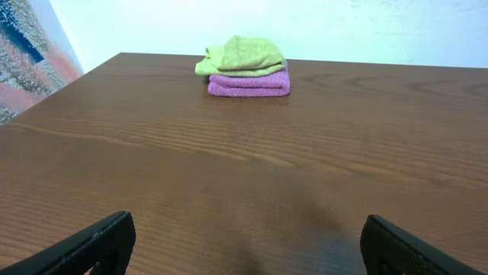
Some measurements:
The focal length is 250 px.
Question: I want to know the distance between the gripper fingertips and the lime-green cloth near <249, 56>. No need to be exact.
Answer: Looks like 425 mm.

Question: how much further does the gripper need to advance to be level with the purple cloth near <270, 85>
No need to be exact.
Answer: Still 383 mm.

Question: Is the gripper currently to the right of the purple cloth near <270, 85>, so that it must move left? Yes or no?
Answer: No.

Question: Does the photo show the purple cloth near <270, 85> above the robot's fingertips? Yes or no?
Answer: Yes.

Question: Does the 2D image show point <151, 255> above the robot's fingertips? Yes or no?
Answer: No.

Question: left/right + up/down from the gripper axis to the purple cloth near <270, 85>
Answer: It's 45 mm to the right and 42 mm down.

